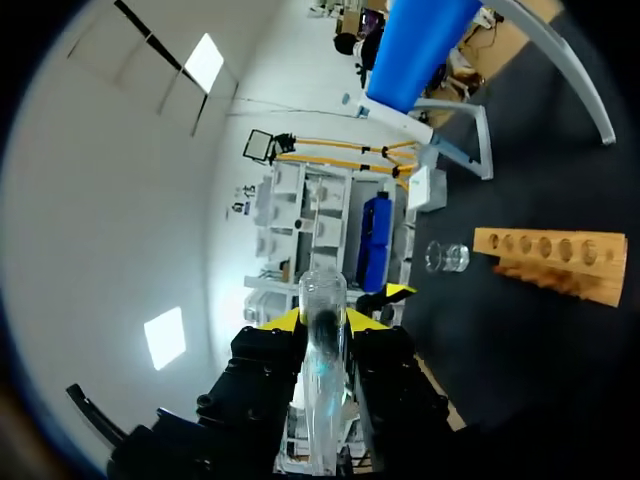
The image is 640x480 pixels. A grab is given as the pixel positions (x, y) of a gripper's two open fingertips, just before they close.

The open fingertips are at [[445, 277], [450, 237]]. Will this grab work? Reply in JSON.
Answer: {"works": true}

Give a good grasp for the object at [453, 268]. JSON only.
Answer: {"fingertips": [[441, 276], [445, 238]]}

